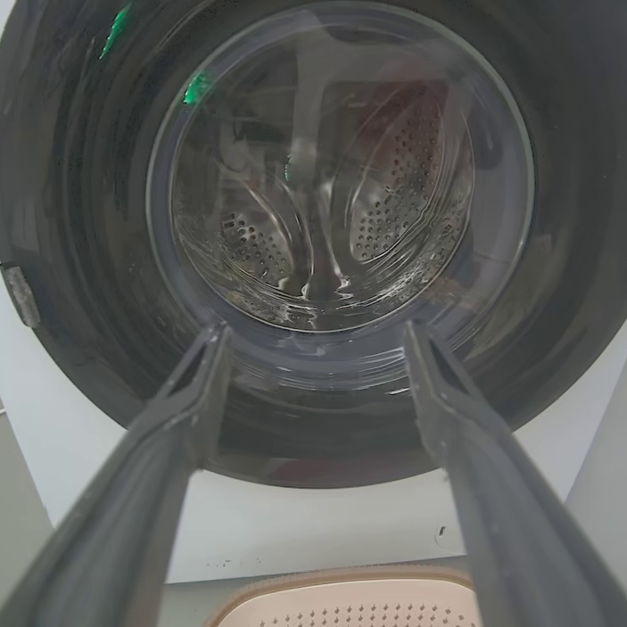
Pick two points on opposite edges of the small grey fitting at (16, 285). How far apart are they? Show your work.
Real span ≈ 5.0 cm
Opposite edges: (7, 262), (35, 328)
Span in the image = √((35 − 7)² + (328 − 262)²) = 72 px
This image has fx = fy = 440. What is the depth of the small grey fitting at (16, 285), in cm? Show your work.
Depth = focal length × real span ÷ span in the image = 440 × 5.0 ÷ 72 = 30.6 cm
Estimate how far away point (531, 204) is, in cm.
34.8
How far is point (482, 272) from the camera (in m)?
0.40
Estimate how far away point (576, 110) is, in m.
0.30
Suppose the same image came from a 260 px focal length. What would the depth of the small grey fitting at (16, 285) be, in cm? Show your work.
Depth = focal length × real span ÷ span in the image = 260 × 5.0 ÷ 72 = 18.1 cm
